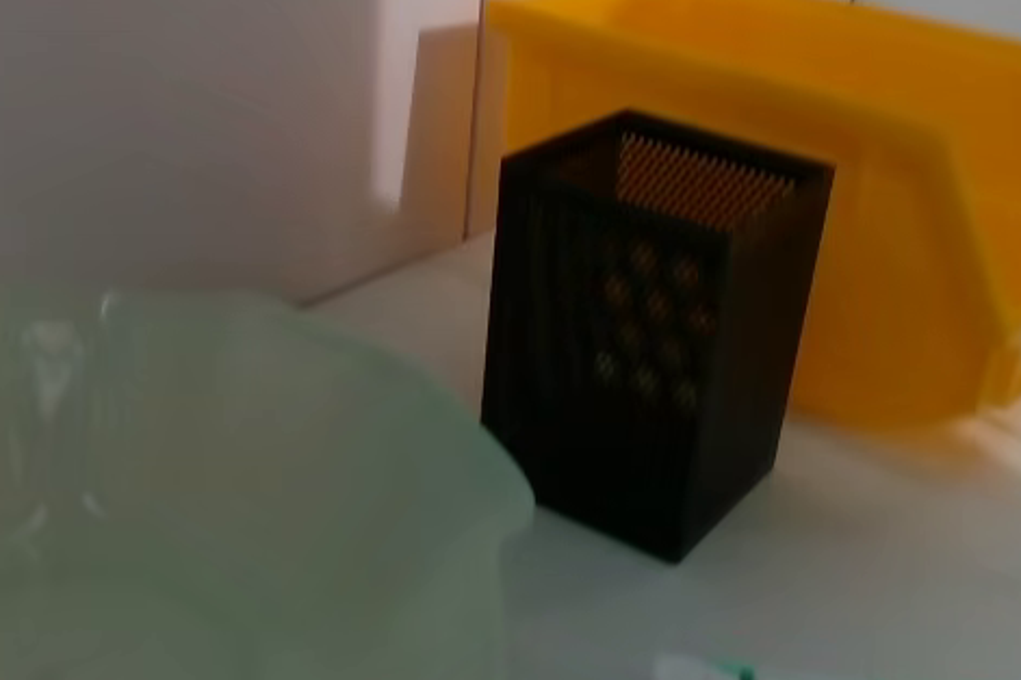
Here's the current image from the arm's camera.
the pen holder real width = 3.8 inches.
farthest of the pen holder and the bin = The bin.
the plate at [126, 600]–the bin at [909, 230] distance = 9.8 inches.
